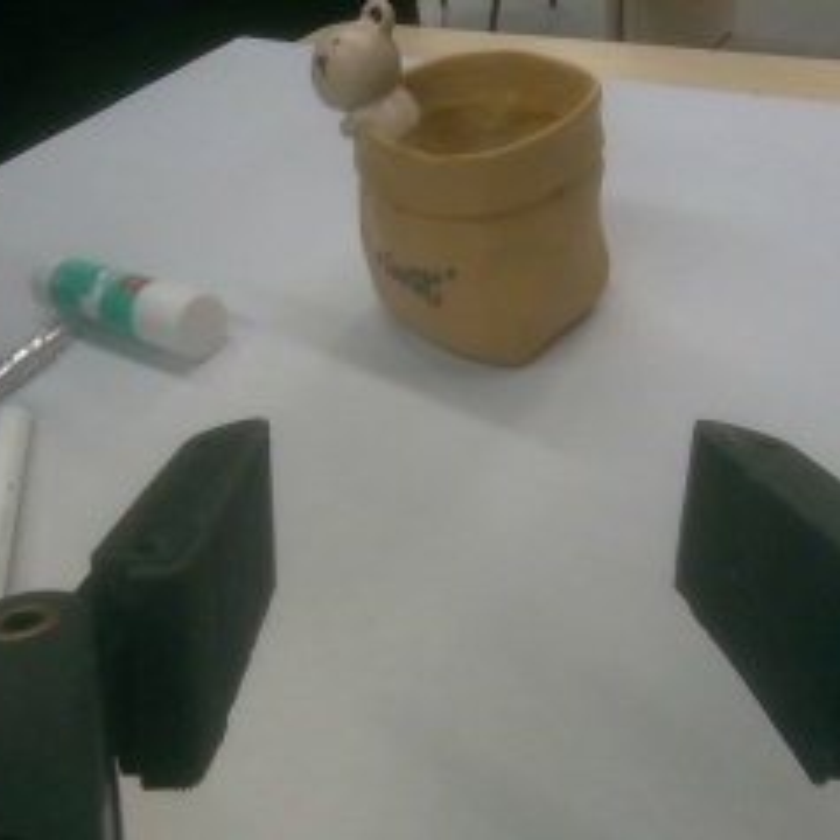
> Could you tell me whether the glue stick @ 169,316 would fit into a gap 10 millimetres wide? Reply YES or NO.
NO
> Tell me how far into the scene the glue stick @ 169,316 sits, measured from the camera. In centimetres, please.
28.0 centimetres
